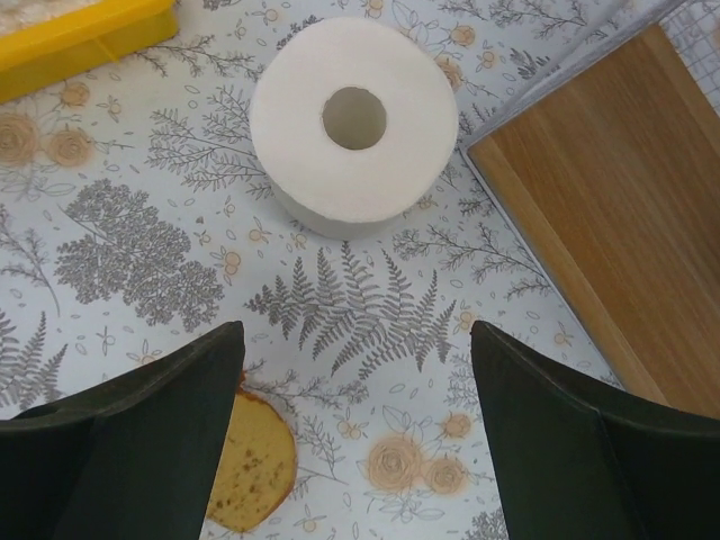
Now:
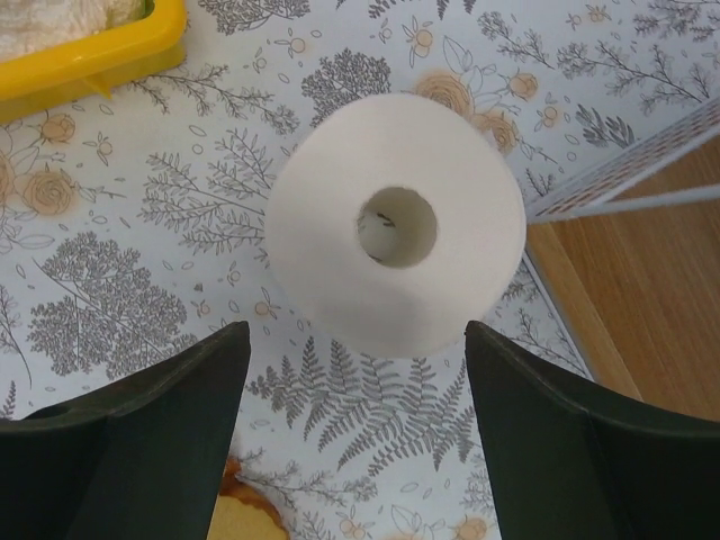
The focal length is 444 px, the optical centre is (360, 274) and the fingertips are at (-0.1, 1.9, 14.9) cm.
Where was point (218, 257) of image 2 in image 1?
[215, 193]
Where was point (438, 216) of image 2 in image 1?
[386, 107]
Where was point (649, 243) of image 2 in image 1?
[583, 155]
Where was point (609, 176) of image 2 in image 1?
[541, 96]
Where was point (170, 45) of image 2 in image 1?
[164, 8]
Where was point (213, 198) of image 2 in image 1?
[208, 144]
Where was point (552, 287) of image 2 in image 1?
[505, 200]
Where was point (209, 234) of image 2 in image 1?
[206, 174]
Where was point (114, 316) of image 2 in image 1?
[128, 249]
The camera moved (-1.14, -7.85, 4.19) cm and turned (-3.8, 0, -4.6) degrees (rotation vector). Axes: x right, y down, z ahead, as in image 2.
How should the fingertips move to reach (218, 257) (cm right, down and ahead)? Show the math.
In image 1: (215, 193)
Lens distortion: small
Without the rotation = (215, 193) rotated by (3.8, 0, 4.6) degrees = (221, 151)
Disparity in y = 151 - 257 = -106 px
Pixels from centre = 151 - 274 = -123 px
Depth = (focal length * move down - pixels from centre * move ahead) / disparity = (444 * (-7.85) - (-123) * 4.19) / (-106) = (-3485.4 - (-515.37)) / (-106) = -2970.03 / (-106) = 28.0 cm
Right of the camera = (x - centre x) * depth / focal length = (218 - 360) * 28.0 / 444 = -9.0 cm
Down from the camera = (y - centre y) * depth / focal length = (257 - 274) * 28.0 / 444 = -1.1 cm
Offset = (right, down, depth) - fingertips = (-9.0, -1.1, 28.0) - (-0.1, 1.9, 14.9) = (-8.9, -3.0, 13.1) cm
Would the fingertips close on that exact spot? no
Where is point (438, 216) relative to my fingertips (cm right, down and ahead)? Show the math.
In image 1: (386, 107)
Lens distortion: small
Without the rotation = (386, 107) rotated by (3.8, 0, 4.6) degrees = (402, 75)
Disparity in y = 75 - 216 = -141 px
Pixels from centre = 75 - 274 = -199 px
Depth = (focal length * move down - pixels from centre * move ahead) / disparity = (444 * (-7.85) - (-199) * 4.19) / (-141) = (-3485.4 - (-833.81)) / (-141) = -2651.59 / (-141) = 18.8 cm
Right of the camera = (x - centre x) * depth / focal length = (438 - 360) * 18.8 / 444 = 3.3 cm
Down from the camera = (y - centre y) * depth / focal length = (216 - 274) * 18.8 / 444 = -2.5 cm
Offset = (right, down, depth) - fingertips = (3.3, -2.5, 18.8) - (-0.1, 1.9, 14.9) = (3.4, -4.4, 3.9) cm
Would the fingertips close on that exact spot? no
